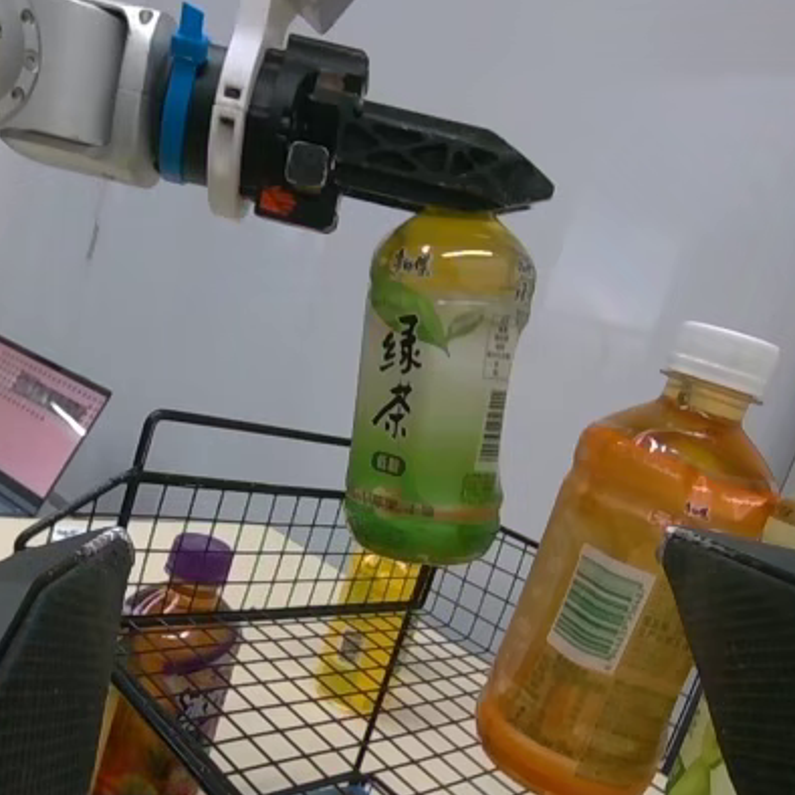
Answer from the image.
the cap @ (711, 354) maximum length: 2.6 centimetres
